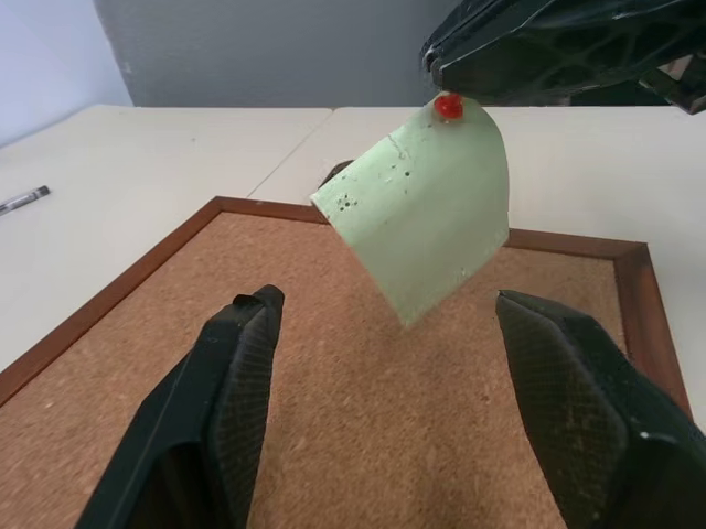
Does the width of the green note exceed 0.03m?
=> Yes
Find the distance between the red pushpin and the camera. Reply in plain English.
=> I'd say 0.114m.
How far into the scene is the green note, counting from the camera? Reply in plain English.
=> 0.120m, roughly.
